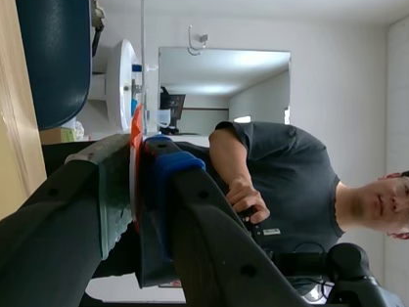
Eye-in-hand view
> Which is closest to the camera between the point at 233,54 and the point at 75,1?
point at 75,1
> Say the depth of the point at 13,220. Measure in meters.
0.073
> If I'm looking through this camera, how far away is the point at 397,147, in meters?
2.714
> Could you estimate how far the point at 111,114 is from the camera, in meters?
2.433
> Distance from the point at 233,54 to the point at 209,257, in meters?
2.822
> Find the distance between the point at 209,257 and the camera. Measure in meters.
0.071
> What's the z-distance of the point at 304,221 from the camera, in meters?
1.186
